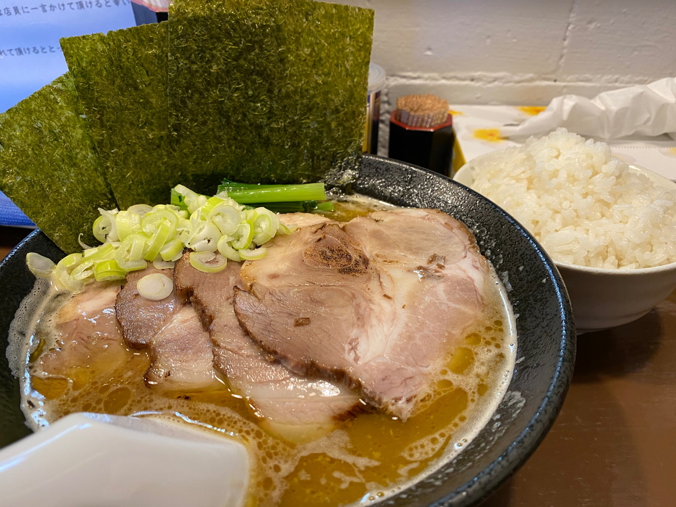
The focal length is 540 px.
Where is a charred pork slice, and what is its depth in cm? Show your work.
Pixel: (366, 300)
Edge pixels: (236, 314), (484, 288)
Apparent size = sqrt((484 - 236)^2 + (314 - 288)^2) = 249 px
Real size: about 9.0 cm
Distance from the camera = focal length * real size / apparent size = 540 * 9.0 / 249 = 19.5 cm
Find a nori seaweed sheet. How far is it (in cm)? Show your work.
Pixel: (127, 108)
Edge pixels: (111, 32), (150, 204)
Apparent size = sqrt((150 - 111)^2 + (204 - 32)^2) = 176 px
Real size: about 7.3 cm
Distance from the camera = focal length * real size / apparent size = 540 * 7.3 / 176 = 22.4 cm
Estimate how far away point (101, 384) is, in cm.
18.8
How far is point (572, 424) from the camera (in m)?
0.215
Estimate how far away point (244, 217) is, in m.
0.224
